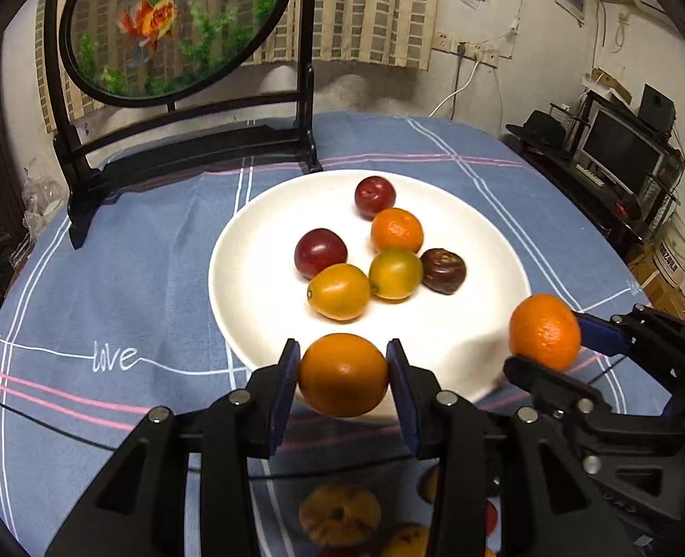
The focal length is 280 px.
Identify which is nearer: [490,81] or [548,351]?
[548,351]

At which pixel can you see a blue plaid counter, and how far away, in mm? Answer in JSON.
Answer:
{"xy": [116, 303], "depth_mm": 185}

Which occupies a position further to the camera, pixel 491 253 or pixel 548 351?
pixel 491 253

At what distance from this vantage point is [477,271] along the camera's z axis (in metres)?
0.231

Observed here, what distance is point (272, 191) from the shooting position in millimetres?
251

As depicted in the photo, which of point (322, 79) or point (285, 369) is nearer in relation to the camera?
point (285, 369)

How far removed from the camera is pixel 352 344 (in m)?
0.110

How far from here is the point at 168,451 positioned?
5.2 cm

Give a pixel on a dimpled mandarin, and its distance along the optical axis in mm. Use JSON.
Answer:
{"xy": [545, 332], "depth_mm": 101}

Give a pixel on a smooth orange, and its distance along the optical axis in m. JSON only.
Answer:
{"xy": [343, 375], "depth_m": 0.101}

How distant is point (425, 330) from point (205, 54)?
364 mm

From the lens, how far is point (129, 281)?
204 mm

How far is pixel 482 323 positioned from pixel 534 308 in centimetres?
8.9

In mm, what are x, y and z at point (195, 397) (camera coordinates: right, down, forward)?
(-96, 78, 152)

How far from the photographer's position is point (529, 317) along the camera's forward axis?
0.110 metres

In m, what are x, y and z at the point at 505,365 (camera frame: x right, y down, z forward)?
(0.079, 0.042, 0.113)

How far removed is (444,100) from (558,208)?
824mm

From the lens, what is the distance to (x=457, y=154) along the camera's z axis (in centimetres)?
38.0

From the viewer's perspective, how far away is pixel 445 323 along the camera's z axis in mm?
199

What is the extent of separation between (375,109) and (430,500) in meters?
1.090
